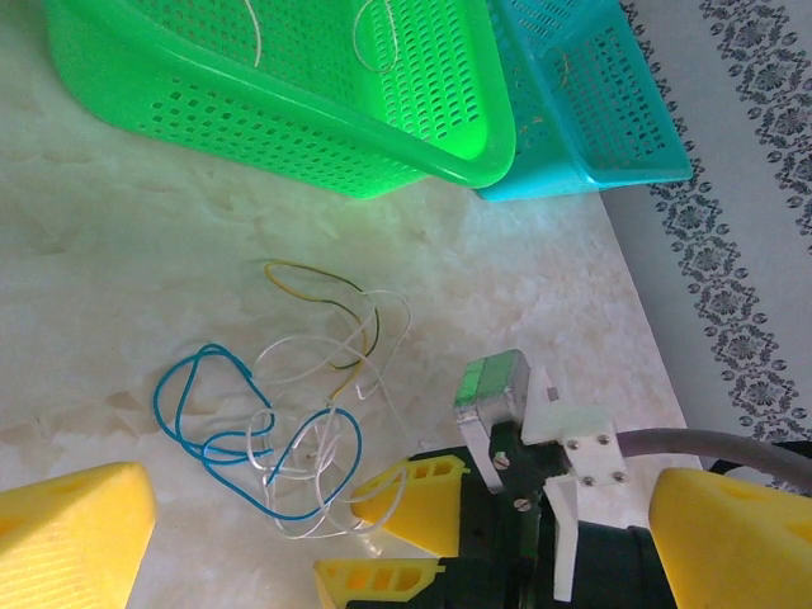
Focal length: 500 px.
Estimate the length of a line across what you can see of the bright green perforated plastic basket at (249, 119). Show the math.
True span ≈ 23.7 cm
Edges: (79, 98), (508, 98)
Span in the image = 508 - 79 = 429 px
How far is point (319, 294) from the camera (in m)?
0.294
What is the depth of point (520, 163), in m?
0.393
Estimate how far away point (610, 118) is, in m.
0.630
